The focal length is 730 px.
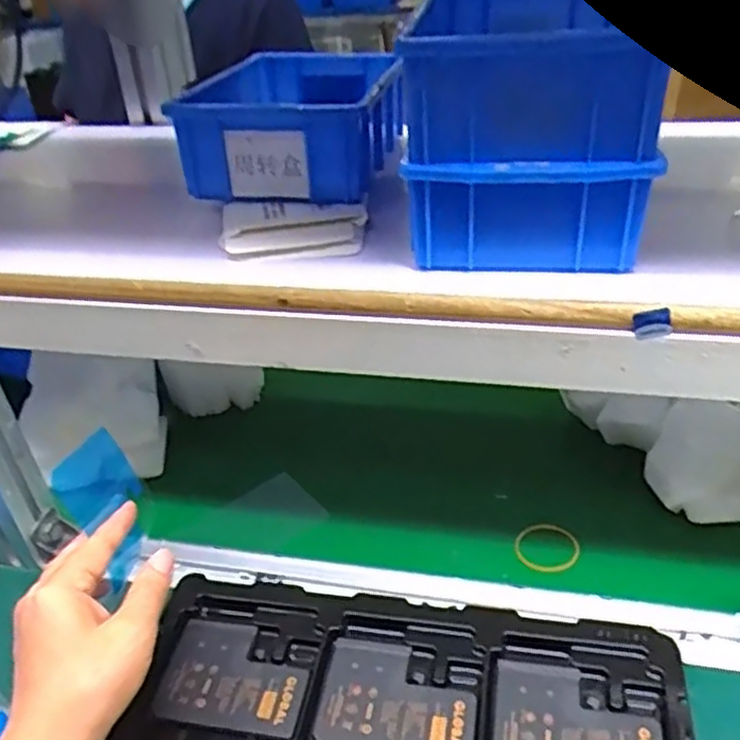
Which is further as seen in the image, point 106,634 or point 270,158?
point 270,158

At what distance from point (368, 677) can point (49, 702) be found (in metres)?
0.17

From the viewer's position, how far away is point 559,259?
0.39 m

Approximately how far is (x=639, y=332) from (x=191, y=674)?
0.33 m

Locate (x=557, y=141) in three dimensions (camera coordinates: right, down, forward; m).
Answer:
(0.090, -0.110, 0.350)

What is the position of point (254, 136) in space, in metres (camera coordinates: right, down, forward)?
(-0.071, -0.144, 0.448)

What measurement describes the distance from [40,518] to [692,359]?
0.46m

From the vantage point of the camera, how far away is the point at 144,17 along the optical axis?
598mm

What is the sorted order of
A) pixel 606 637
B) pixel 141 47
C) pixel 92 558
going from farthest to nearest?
1. pixel 141 47
2. pixel 606 637
3. pixel 92 558

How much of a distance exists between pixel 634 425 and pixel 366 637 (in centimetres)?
27.1

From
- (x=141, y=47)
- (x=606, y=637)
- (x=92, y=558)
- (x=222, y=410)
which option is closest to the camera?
(x=92, y=558)

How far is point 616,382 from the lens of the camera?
0.39m

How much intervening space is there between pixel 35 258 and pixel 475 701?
0.44 meters

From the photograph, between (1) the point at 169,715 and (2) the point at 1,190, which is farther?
(2) the point at 1,190

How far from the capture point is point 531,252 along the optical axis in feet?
1.28

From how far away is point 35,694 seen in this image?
1.164 ft

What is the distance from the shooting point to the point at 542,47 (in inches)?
12.74

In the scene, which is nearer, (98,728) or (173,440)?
(98,728)

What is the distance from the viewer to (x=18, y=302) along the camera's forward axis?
1.486 feet

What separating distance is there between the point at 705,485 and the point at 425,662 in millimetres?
251

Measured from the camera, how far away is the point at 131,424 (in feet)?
2.00

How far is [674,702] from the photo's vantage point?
40.2cm

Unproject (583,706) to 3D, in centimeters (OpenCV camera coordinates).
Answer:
(12.0, 18.9, 40.7)
